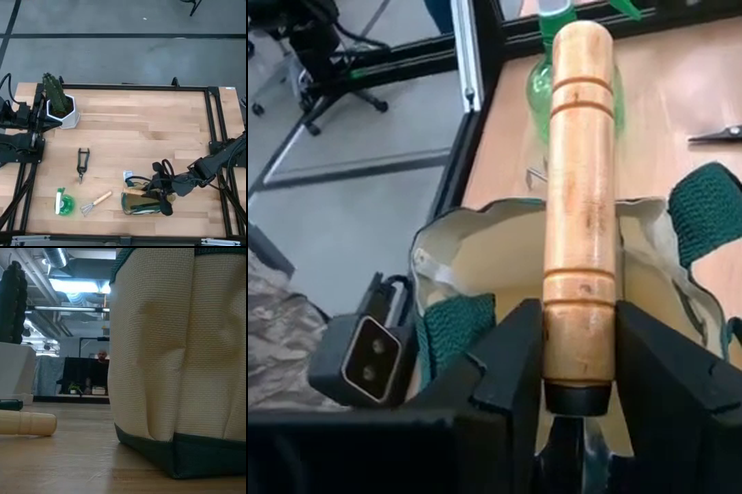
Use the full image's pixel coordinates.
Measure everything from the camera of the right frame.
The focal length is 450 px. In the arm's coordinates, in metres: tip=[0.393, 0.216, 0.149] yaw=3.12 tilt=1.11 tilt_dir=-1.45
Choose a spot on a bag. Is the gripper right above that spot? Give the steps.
Bag: at (513, 261)
Going straight down, the gripper lands at: (582, 320)
Gap right in the picture ≈ -0.032 m
Gap up in the picture ≈ 0.056 m
Picture right, in the arm's axes = (cos(yaw), sin(yaw)) = (cos(3.12), sin(3.12)) = (-1.000, 0.022)
Picture up, in the arm's axes = (-sin(yaw), cos(yaw)) = (-0.022, -1.000)
Move = gap right · picture right + gap up · picture up = -0.032 · (-1.000, 0.022) + 0.056 · (-0.022, -1.000) = (0.031, -0.057) m
Goal = tip + move = (0.393, 0.216) + (0.031, -0.057) = (0.424, 0.159) m
Distance to move = √(0.031² + (-0.057)²) = 0.065 m
Lined up (within 0.02 m)? 0.065 ≥ 0.02, so no
